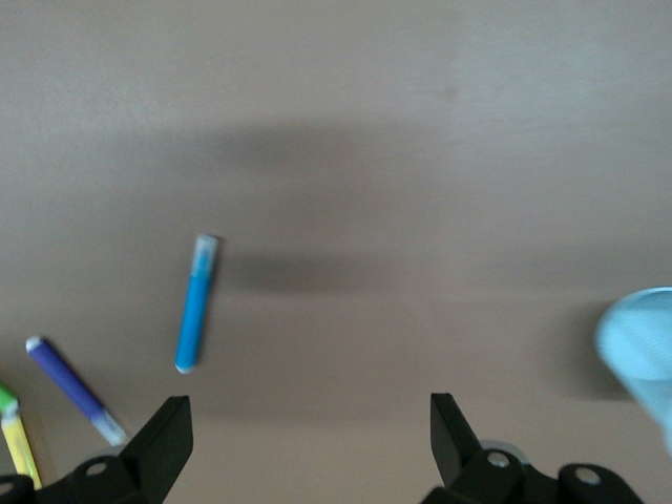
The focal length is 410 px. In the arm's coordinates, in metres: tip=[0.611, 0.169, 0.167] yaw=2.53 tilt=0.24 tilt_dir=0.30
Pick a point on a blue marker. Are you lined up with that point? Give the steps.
Blue marker: at (206, 244)
Where the gripper would land: (354, 263)
Gap right in the picture: about -0.123 m
Gap up in the picture: about 0.013 m
Picture right, in the arm's axes = (cos(yaw), sin(yaw)) = (cos(2.53), sin(2.53)) = (-0.819, 0.574)
Picture up, in the arm's axes = (-sin(yaw), cos(yaw)) = (-0.574, -0.819)
Move = gap right * picture right + gap up * picture up = -0.123 * (-0.819, 0.574) + 0.013 * (-0.574, -0.819) = (0.093, -0.081) m
New position = tip + move = (0.611, 0.169) + (0.093, -0.081) = (0.704, 0.088) m
Distance to move = sqrt(0.093^2 + (-0.081)^2) = 0.123 m
Lined up (within 0.02 m)? 0.123 >= 0.02, so no
